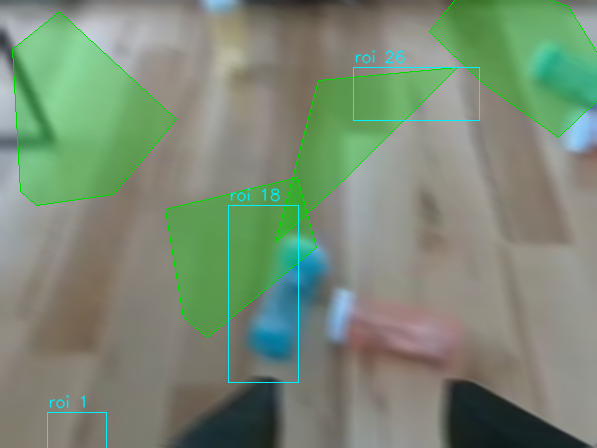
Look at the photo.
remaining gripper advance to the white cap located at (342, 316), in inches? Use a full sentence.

The approach depth from the fingertips to the white cap located at (342, 316) is about 6.9 in.

